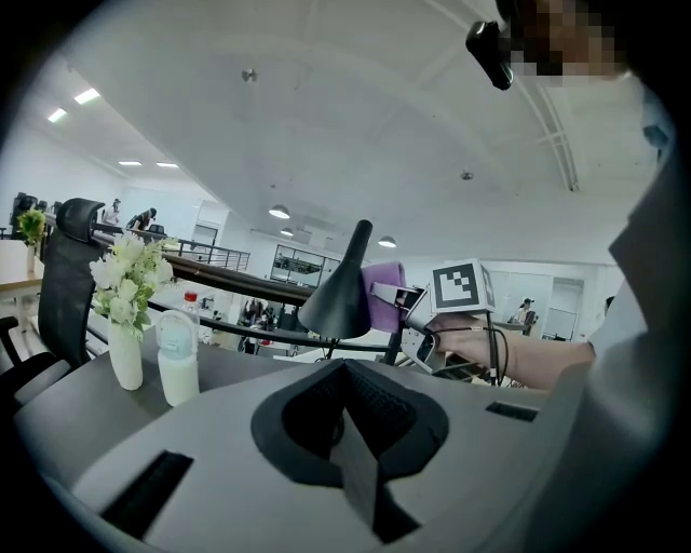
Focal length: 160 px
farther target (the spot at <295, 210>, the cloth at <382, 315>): spot at <295, 210>
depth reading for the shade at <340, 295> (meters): 0.29
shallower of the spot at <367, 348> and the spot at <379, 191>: spot at <367, 348>
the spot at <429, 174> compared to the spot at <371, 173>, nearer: spot at <429, 174>
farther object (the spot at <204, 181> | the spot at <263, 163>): spot at <263, 163>
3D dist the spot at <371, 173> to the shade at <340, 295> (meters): 3.58
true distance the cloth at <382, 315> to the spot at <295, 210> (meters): 5.46
